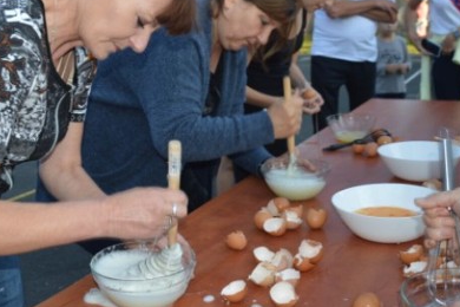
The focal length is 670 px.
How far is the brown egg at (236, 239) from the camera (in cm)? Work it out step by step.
Edge pixels: (225, 240), (247, 240)
Real size ≈ 5.1 cm
Apparent size = 247 - 225 = 22 px
Depth = focal length · real size / apparent size = 670 · 5.1 / 22 = 155.3 cm
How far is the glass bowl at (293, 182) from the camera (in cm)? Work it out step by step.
Edge pixels: (263, 179), (326, 181)
Real size ≈ 17.5 cm
Apparent size = √((326 - 263)² + (181 - 179)²) = 63 px
Depth = focal length · real size / apparent size = 670 · 17.5 / 63 = 186.1 cm
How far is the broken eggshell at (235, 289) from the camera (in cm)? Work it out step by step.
Edge pixels: (220, 291), (246, 291)
Real size ≈ 5.0 cm
Apparent size = 246 - 220 = 26 px
Depth = focal length · real size / apparent size = 670 · 5.0 / 26 = 128.8 cm
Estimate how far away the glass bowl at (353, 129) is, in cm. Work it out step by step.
Edge pixels: (330, 129), (374, 120)
Real size ≈ 17.5 cm
Apparent size = √((374 - 330)² + (129 - 120)²) = 45 px
Depth = focal length · real size / apparent size = 670 · 17.5 / 45 = 260.6 cm
